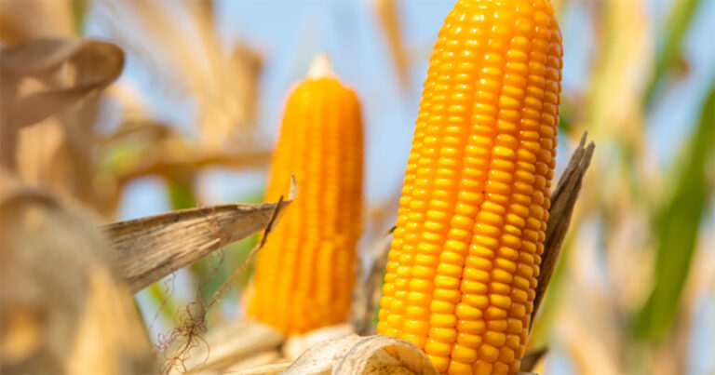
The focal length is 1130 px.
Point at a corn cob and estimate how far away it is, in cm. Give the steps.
Pixel: (317, 210)
Edge pixels: (298, 333), (326, 58)
Size in the image = √((326 - 298)² + (333 - 58)²) = 276 px
Actual size ≈ 15.1 cm
Depth = focal length × actual size / size in the image = 1130 × 15.1 / 276 = 61.8 cm
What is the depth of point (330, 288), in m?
0.620
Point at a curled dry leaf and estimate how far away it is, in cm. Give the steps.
Pixel: (184, 236)
Edge pixels: (115, 259), (294, 197)
Size in the image = √((294 - 115)² + (259 - 197)²) = 189 px
Actual size ≈ 7.4 cm
Depth = focal length × actual size / size in the image = 1130 × 7.4 / 189 = 44.2 cm
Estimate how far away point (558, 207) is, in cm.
49.7
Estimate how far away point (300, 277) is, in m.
0.612
